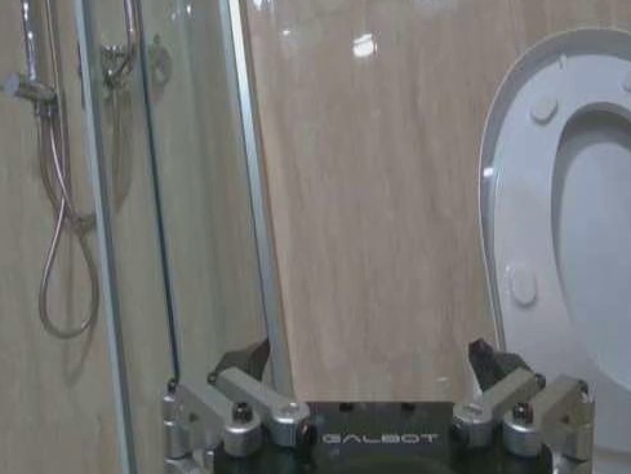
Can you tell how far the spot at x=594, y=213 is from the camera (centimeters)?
57.8 centimeters
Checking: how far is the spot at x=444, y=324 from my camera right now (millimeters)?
846 millimeters
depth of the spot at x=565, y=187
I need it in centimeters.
58.9 centimeters
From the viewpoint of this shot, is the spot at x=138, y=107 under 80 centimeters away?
Yes
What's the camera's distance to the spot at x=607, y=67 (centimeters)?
58.6 centimeters
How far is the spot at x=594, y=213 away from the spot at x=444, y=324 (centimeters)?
34.3 centimeters
